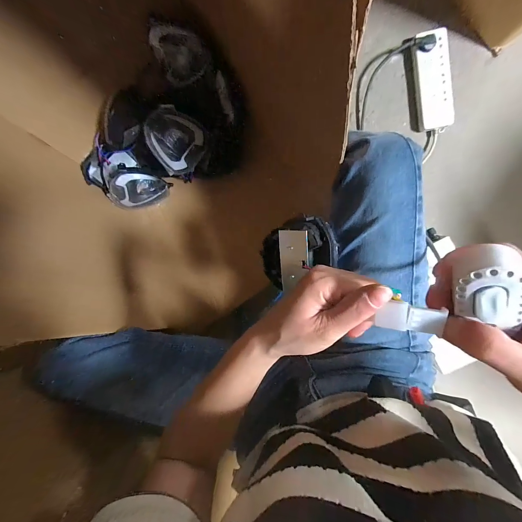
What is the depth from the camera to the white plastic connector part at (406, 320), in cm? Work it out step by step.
Edge pixels: (376, 311), (445, 325)
Actual span across the view ≈ 4.3 cm
Span in pixels = √((445 − 376)² + (325 − 311)²) = 70 px
Focal length ≈ 260 px
Distance = focal length × actual span / span in pixels = 260 × 4.3 / 70 = 16.0 cm
